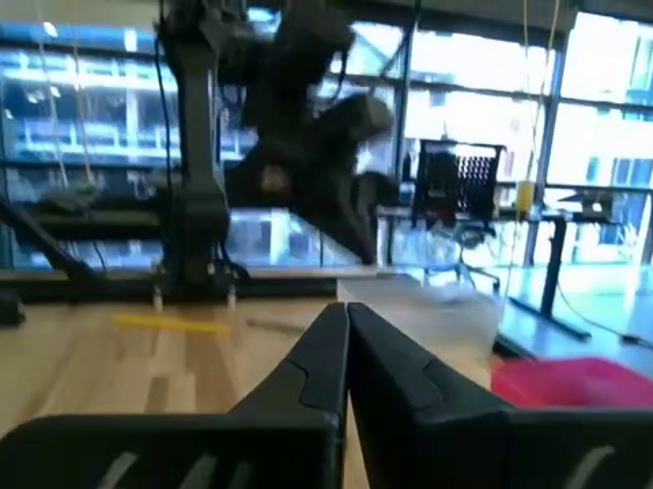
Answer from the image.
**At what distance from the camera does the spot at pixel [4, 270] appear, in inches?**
I'd say 27 in.

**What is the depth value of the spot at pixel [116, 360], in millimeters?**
The spot at pixel [116, 360] sits about 467 mm away.

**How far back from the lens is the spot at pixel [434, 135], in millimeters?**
That's 3924 mm.

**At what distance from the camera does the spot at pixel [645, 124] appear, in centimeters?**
Maybe 447 cm.

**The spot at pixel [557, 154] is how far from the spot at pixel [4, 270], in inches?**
Just about 181 in.

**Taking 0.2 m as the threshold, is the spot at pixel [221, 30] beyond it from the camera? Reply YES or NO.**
YES

